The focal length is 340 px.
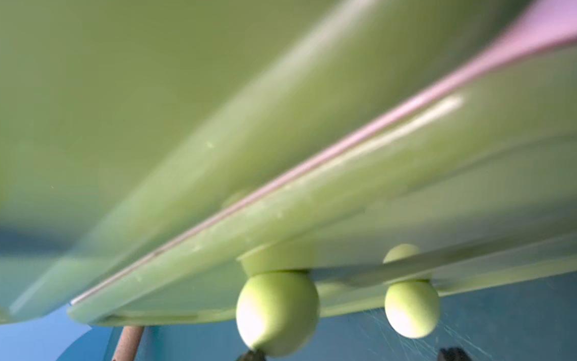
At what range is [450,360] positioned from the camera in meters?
0.082

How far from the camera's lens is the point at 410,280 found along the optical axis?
0.123 m

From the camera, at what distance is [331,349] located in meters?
0.227

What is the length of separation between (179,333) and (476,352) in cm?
33.9

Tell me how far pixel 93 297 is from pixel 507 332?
17.0 centimetres

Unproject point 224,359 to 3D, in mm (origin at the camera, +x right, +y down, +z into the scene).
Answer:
(-55, 151, 324)

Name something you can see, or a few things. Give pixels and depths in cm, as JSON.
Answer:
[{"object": "bottom knob", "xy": [413, 309], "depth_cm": 12.0}]

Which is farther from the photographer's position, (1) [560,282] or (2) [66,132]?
(1) [560,282]

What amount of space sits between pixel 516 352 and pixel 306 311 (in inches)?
4.52

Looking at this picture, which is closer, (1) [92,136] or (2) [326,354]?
(1) [92,136]

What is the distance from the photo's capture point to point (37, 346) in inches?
22.81

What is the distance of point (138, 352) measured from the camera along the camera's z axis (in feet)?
1.598

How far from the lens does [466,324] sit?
161mm

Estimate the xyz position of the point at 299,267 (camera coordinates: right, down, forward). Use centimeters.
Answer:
(0.4, 2.3, 9.7)

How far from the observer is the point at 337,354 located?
0.729 feet

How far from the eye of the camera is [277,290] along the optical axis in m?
0.094
